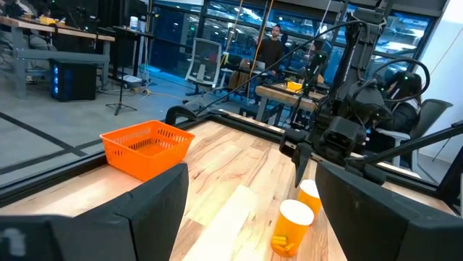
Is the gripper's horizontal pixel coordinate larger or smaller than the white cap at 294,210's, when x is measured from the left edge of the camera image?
Smaller
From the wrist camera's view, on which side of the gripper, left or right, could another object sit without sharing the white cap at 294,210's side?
Left
